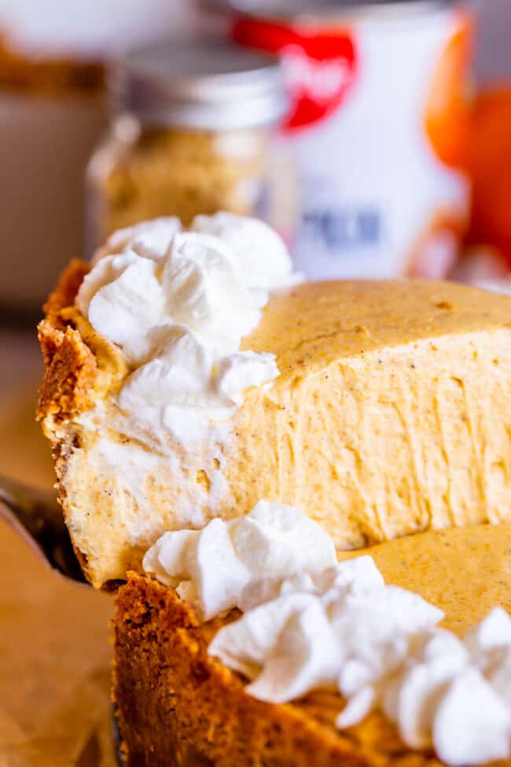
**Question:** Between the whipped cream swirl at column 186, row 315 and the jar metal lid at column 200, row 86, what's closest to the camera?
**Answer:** whipped cream swirl

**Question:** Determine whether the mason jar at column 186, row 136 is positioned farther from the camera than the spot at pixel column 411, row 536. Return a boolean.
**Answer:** true

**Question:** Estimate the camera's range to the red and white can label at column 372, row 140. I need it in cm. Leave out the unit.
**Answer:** 54.6

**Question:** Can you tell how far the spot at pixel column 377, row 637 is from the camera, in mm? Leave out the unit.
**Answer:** 327

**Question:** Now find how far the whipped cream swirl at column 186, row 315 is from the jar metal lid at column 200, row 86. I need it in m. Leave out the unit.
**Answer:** 0.143

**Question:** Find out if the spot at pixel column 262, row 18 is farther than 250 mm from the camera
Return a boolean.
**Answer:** true

